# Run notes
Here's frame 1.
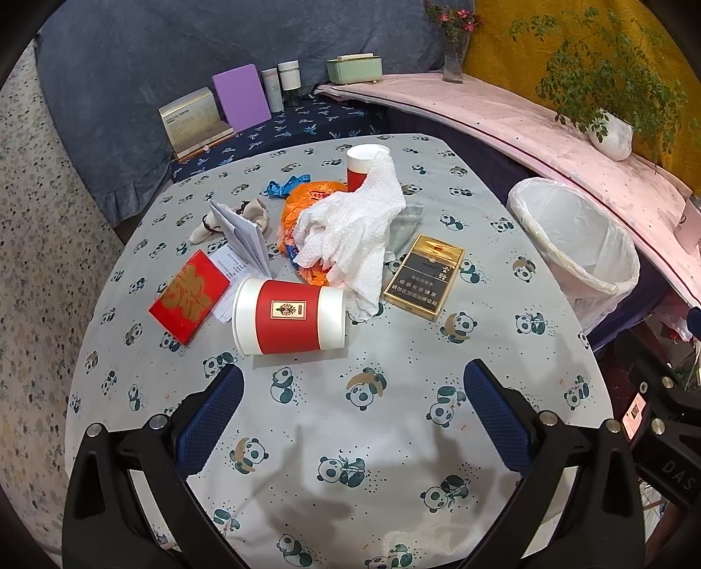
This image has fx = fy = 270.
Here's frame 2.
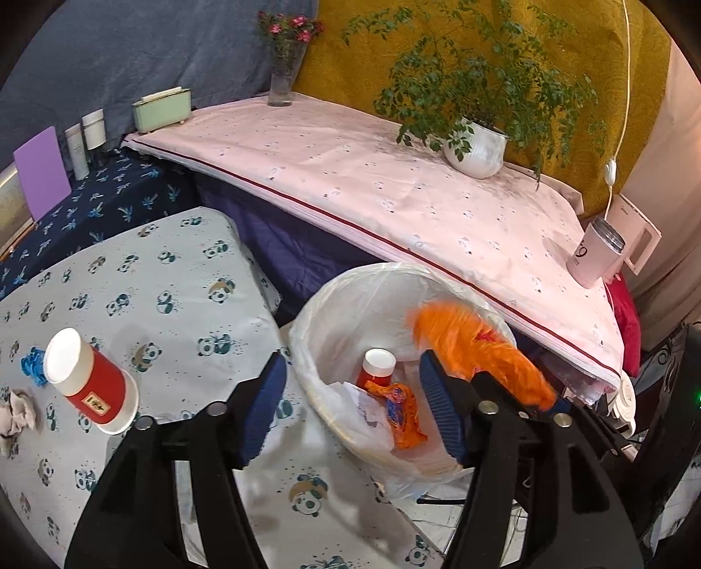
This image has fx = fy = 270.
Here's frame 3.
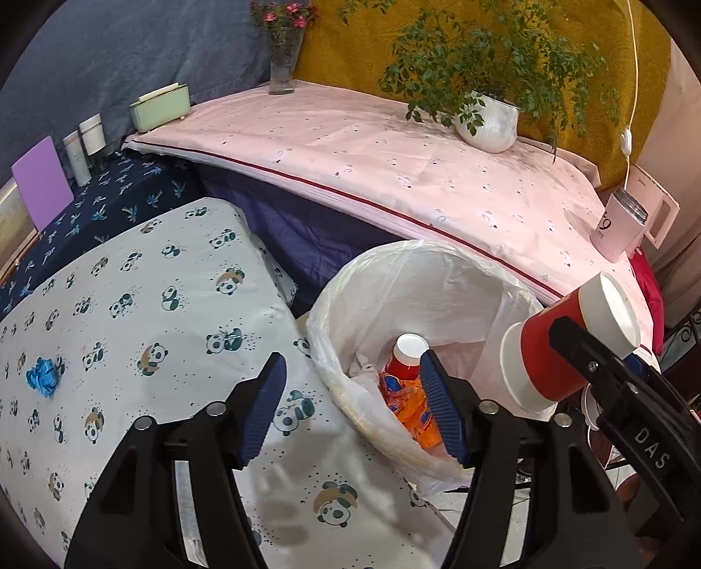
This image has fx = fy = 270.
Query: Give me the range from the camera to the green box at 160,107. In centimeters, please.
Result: 51.2 centimeters
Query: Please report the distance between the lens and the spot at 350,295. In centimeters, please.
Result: 27.5 centimeters
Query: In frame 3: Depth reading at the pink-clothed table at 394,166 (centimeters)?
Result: 39.3 centimeters
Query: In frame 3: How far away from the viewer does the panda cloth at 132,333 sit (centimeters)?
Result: 20.4 centimeters
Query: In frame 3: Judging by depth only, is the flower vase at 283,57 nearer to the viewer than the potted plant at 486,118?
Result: No
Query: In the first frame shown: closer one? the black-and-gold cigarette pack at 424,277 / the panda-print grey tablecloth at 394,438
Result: The panda-print grey tablecloth
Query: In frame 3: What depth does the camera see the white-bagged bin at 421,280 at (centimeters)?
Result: 33.3 centimeters
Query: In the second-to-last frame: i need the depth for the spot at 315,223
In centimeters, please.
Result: 37.6 centimeters
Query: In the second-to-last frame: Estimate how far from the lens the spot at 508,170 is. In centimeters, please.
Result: 70.9 centimeters
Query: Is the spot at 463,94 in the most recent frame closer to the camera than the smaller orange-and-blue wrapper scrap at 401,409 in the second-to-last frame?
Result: No
